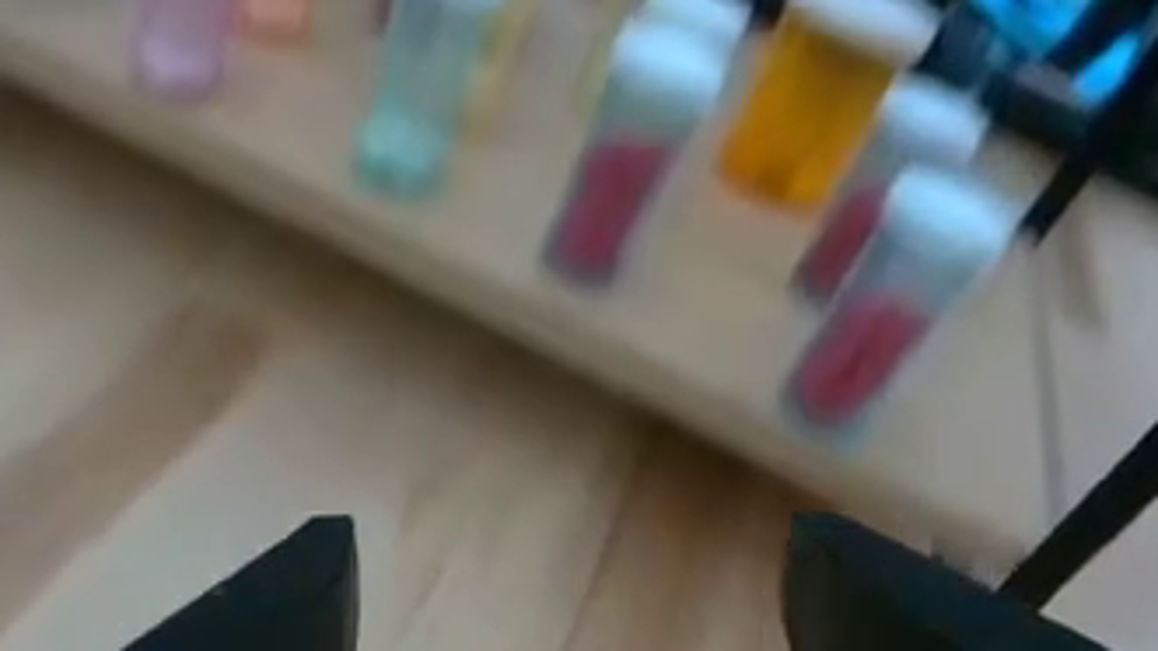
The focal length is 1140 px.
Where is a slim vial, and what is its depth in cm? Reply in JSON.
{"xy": [669, 71], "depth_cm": 25.5}
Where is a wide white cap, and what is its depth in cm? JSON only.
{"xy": [855, 5], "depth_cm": 33.0}
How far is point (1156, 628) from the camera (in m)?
0.331
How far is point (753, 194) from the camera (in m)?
0.364
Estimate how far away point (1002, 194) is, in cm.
58.0
